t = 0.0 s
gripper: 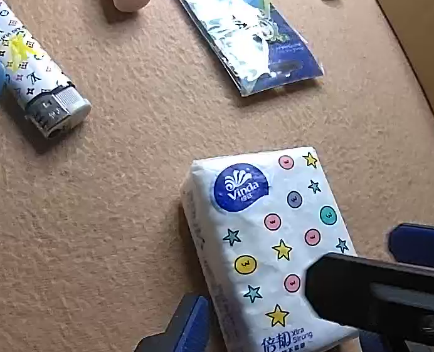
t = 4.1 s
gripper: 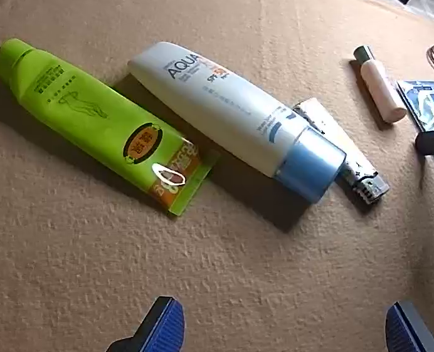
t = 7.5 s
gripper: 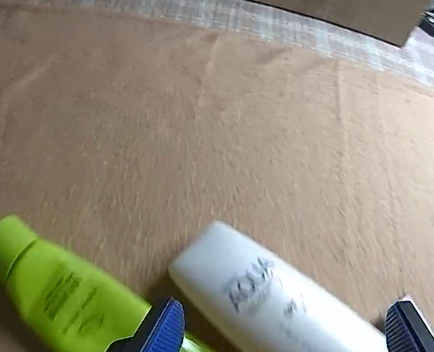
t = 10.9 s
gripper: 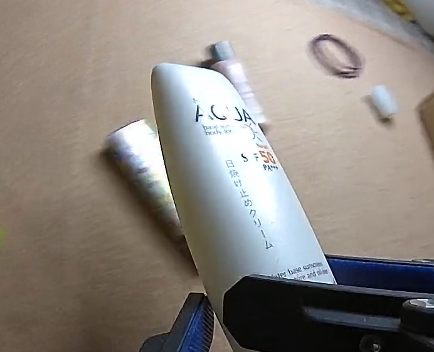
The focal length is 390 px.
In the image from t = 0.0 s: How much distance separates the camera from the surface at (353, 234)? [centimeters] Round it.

The distance from the camera to the surface at (353, 234) is 17 centimeters.

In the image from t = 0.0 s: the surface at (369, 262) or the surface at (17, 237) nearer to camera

Between the surface at (369, 262) and the surface at (17, 237), the one more in the foreground is the surface at (369, 262).

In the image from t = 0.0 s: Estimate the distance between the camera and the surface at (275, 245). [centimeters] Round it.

The surface at (275, 245) appears at a camera distance of 12 centimeters.

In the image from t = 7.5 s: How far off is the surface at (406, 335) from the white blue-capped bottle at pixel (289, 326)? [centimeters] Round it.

The distance of the white blue-capped bottle at pixel (289, 326) from the surface at (406, 335) is about 7 centimeters.

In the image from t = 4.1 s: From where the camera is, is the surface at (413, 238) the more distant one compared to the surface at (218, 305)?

yes

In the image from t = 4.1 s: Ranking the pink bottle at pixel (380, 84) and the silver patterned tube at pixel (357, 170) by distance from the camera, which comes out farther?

Seen from the camera, of the pink bottle at pixel (380, 84) and the silver patterned tube at pixel (357, 170) the further one is the pink bottle.

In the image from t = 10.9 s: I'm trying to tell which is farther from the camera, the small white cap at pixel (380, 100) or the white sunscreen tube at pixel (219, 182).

Comparing how far the small white cap at pixel (380, 100) and the white sunscreen tube at pixel (219, 182) are from the camera, the farther is the small white cap.

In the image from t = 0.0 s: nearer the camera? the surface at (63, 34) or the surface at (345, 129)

Out of the surface at (63, 34) and the surface at (345, 129), closest to the camera is the surface at (63, 34).

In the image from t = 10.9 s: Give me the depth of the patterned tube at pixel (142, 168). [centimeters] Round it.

The patterned tube at pixel (142, 168) sits 19 centimeters from the camera.

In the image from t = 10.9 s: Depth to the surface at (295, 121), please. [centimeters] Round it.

In camera coordinates, the surface at (295, 121) has a depth of 27 centimeters.

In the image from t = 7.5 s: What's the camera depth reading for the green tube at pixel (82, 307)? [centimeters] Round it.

From where the picture was taken, the green tube at pixel (82, 307) is about 15 centimeters away.

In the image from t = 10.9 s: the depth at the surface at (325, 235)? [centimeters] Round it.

The camera is separated from the surface at (325, 235) by 23 centimeters.

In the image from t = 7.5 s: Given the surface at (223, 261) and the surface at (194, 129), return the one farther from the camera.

Out of the surface at (223, 261) and the surface at (194, 129), the one further from the camera is the surface at (194, 129).

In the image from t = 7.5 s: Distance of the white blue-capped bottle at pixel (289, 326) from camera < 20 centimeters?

yes

